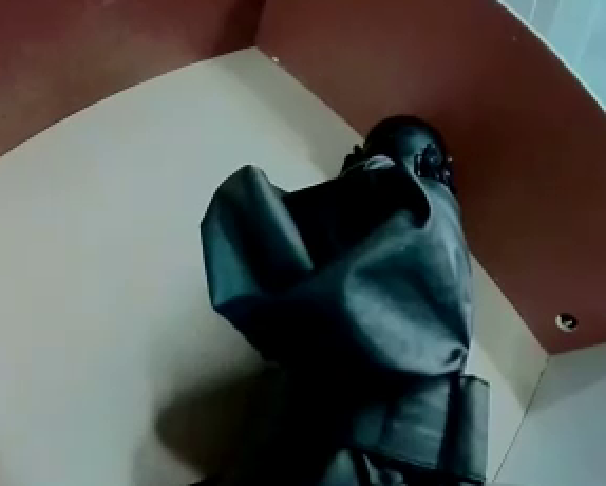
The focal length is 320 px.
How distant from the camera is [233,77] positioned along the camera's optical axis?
0.194 m

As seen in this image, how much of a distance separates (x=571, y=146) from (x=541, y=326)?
10.7 centimetres

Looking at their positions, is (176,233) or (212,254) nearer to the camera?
(212,254)

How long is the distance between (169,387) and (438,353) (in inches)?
3.63

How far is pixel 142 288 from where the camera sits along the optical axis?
0.116 m

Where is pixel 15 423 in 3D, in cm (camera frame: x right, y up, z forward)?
(-10.3, -5.4, 7.7)

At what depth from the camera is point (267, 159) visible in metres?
0.167

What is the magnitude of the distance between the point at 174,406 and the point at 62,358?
0.046 metres

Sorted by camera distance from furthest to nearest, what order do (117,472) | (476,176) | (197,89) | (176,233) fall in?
(197,89)
(476,176)
(176,233)
(117,472)

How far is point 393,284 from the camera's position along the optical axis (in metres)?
0.089

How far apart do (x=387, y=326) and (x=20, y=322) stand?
0.132 m

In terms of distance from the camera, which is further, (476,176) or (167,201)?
(476,176)

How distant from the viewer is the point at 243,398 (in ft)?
0.344

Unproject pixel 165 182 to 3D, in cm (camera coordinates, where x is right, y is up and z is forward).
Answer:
(-6.1, 2.9, 14.4)

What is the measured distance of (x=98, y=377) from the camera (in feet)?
0.310

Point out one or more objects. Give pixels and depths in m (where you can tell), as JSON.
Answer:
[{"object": "folded black umbrella", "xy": [355, 303], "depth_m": 0.083}, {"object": "open drawer", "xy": [30, 62]}]

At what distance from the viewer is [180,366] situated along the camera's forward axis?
0.344ft

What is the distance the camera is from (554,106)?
0.391ft
